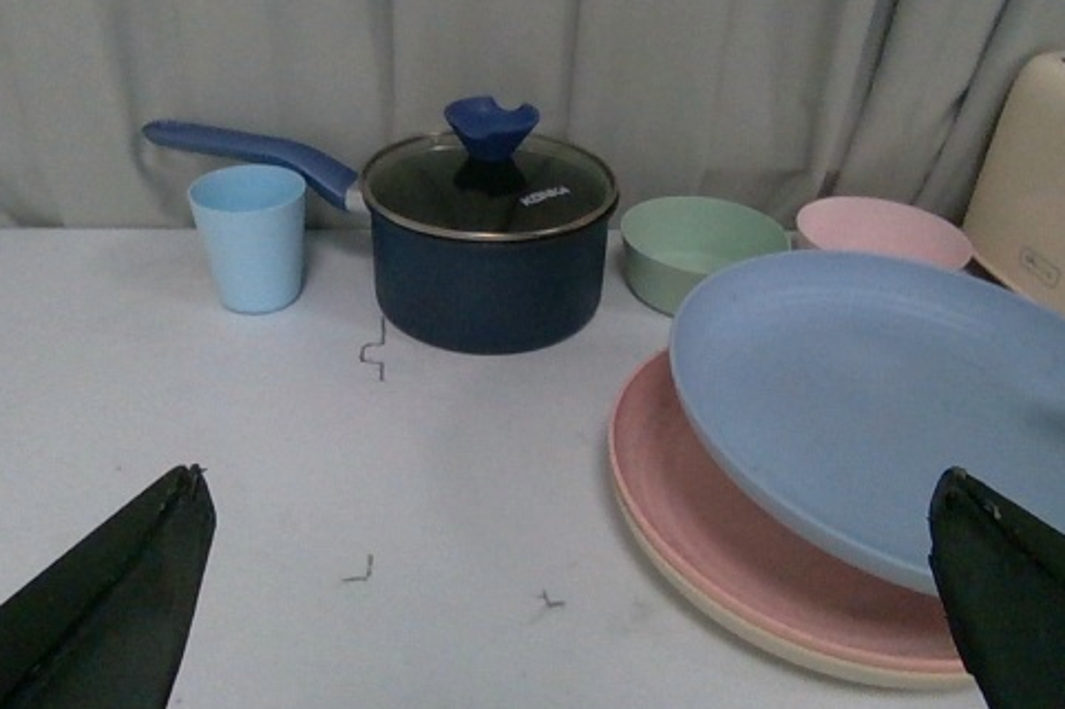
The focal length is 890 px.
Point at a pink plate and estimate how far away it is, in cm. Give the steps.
Location: (770, 586)
Edge pixels: (612, 418), (911, 687)
Size in pixels = sqrt((911 - 612)^2 + (687 - 418)^2) = 402 px
Physical size ≈ 17.9 cm
Distance = focal length * physical size / size in pixels = 890 * 17.9 / 402 = 39.6 cm
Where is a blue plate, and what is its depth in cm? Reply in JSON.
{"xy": [838, 376], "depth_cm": 45.7}
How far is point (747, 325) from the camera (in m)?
0.473
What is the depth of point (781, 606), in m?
0.390
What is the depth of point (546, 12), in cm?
59.7
